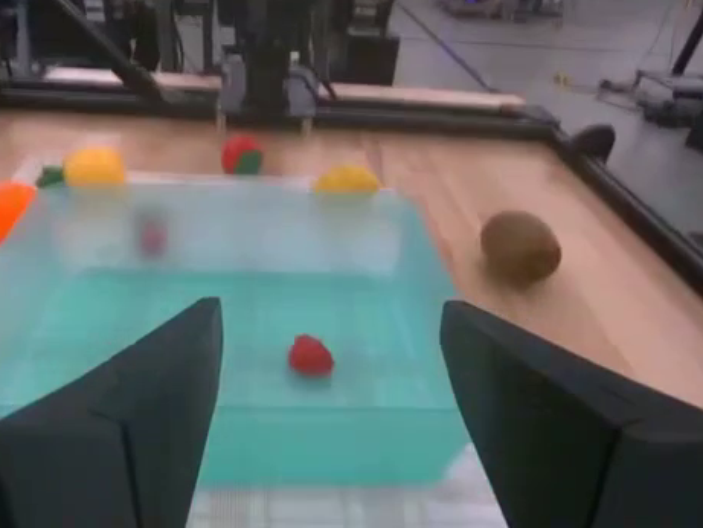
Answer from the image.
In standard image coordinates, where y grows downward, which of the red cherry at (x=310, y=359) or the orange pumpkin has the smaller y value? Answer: the orange pumpkin
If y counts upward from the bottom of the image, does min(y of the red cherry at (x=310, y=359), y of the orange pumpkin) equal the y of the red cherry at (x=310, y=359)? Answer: yes
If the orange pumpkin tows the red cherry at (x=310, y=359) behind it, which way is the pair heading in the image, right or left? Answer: left
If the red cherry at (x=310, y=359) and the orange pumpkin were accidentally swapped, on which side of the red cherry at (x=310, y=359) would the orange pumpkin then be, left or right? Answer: right
